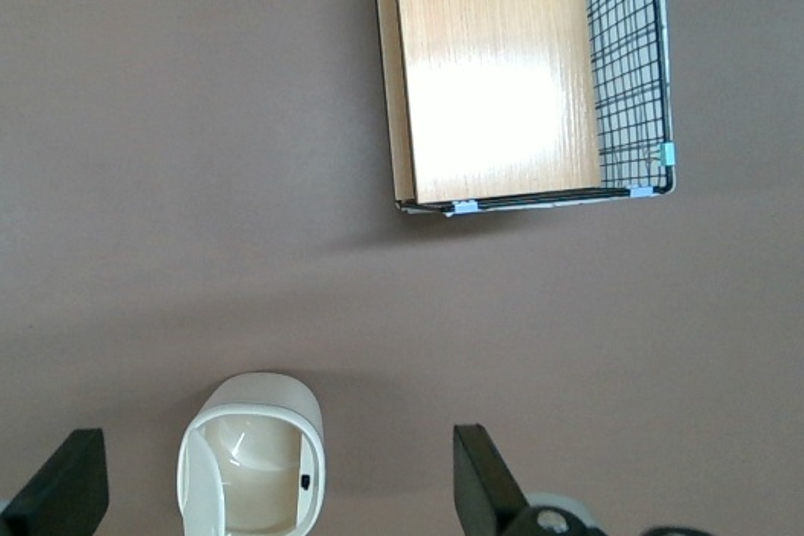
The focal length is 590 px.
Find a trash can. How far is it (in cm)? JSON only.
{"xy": [250, 480], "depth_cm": 61.2}
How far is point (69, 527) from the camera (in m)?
0.118
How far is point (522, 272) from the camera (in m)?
0.656
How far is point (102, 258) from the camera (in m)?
0.657
